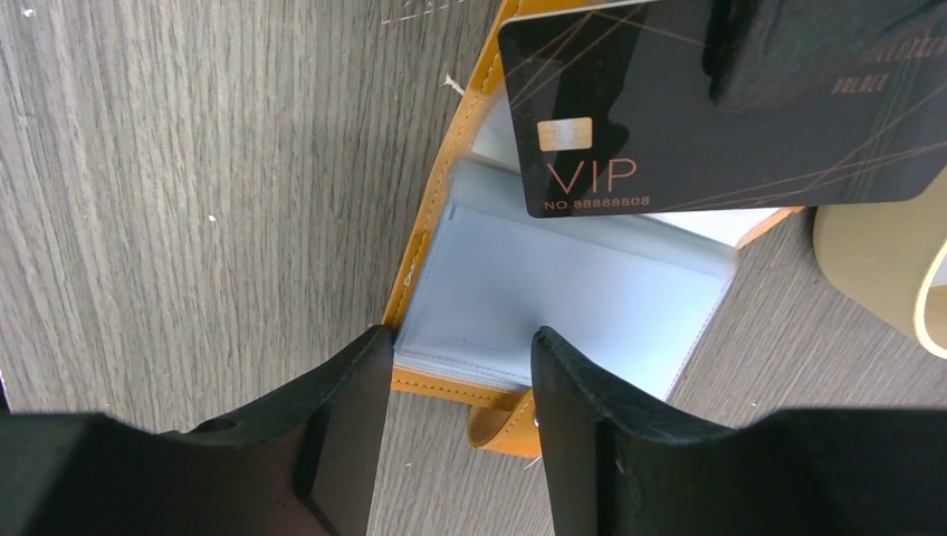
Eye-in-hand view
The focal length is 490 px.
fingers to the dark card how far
I'd put it at 102 mm.

